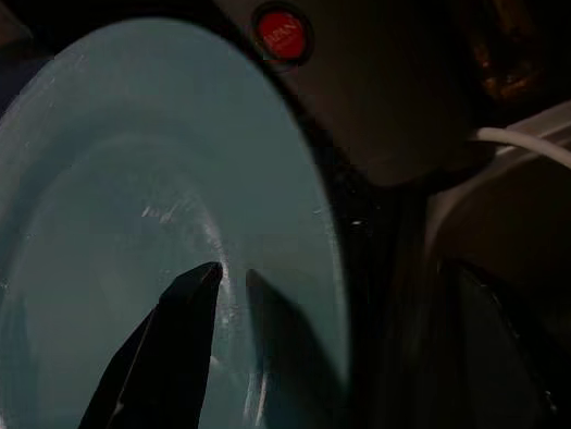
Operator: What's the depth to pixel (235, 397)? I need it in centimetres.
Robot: 11.1 cm.
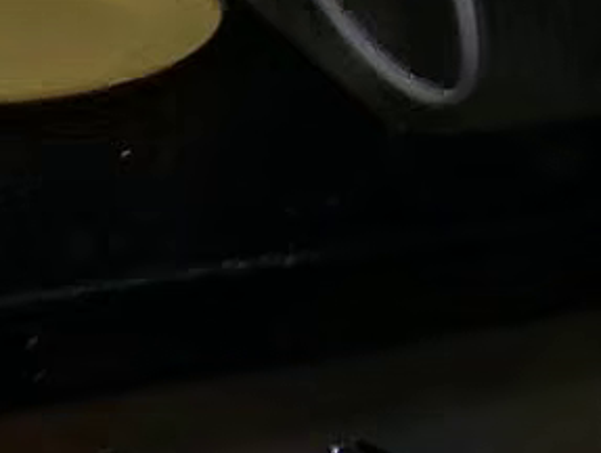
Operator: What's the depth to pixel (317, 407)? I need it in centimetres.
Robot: 30.9 cm.
